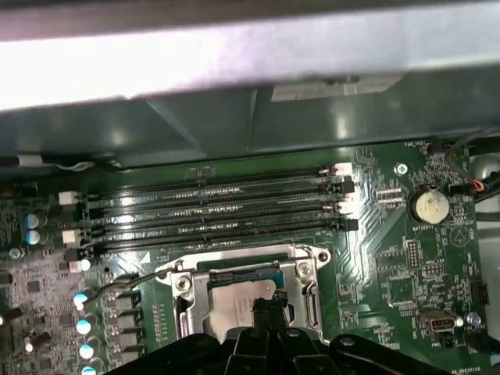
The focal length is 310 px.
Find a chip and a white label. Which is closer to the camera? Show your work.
Chip: at (33, 285), depth ≈ 17.9 cm
White label: at (369, 83), depth ≈ 7.5 cm
Depths: 7.5 < 17.9
Closer to the camera: white label
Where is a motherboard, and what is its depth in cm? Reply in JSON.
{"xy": [384, 210], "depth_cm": 18.6}
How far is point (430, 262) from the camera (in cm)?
18.6
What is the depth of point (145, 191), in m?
0.180
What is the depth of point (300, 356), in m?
0.095
